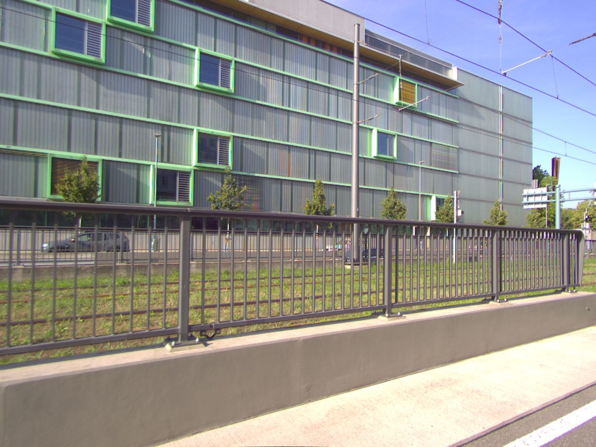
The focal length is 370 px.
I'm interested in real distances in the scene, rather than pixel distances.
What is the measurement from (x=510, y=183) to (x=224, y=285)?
67.8 meters

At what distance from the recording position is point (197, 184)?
3416cm

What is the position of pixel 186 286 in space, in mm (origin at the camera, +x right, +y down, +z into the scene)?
(-2642, 1432, 8611)

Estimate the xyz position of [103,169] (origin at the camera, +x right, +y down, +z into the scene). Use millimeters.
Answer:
(-16129, -4270, 29910)

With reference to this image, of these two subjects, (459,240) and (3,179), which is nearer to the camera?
(459,240)

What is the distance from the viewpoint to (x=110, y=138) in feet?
99.1

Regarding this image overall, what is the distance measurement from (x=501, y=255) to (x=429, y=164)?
4993 centimetres

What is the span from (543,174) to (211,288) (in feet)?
258

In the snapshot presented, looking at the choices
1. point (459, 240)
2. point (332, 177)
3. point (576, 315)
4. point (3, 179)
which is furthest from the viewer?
point (332, 177)

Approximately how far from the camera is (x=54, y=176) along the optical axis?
27603mm

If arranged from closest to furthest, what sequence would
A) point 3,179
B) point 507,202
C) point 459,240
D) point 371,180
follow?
point 459,240, point 3,179, point 371,180, point 507,202

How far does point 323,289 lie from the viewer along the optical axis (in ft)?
27.1

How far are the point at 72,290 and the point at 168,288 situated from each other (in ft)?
6.21

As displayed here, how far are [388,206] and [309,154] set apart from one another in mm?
10338

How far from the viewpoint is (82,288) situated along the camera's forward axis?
310 inches

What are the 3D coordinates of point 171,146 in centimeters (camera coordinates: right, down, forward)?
(-1152, -668, 3296)

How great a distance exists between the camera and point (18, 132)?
26827 millimetres

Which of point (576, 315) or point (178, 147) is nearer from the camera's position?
point (576, 315)

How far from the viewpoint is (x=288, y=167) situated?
130 ft

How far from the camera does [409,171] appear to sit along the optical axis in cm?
5005

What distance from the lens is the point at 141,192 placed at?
31508 millimetres

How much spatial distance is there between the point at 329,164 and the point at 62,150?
26.6 m

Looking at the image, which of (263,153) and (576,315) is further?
(263,153)
